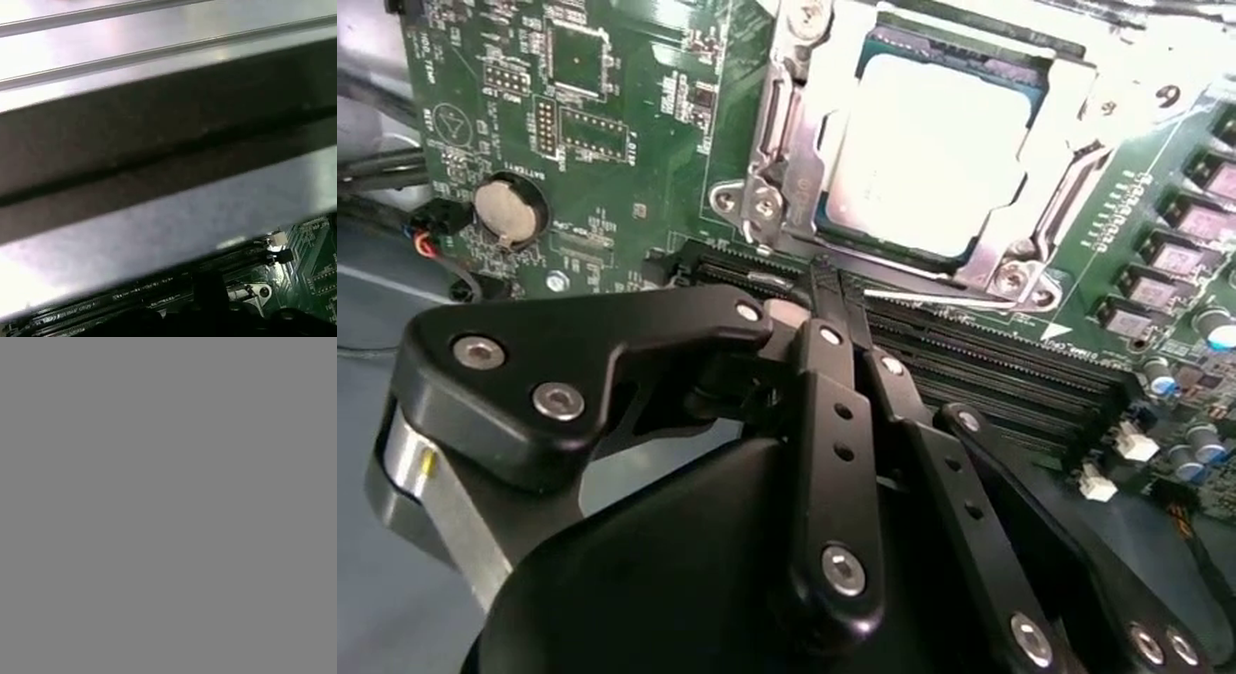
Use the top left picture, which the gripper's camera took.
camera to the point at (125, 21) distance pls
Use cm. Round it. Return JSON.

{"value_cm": 22}

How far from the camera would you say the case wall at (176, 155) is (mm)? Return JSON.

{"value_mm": 29}

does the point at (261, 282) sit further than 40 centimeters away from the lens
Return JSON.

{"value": false}

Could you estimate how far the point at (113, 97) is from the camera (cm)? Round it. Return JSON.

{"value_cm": 3}

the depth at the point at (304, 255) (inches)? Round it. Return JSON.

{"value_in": 7}

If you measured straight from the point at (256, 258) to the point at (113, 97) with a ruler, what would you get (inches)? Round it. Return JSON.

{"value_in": 7}

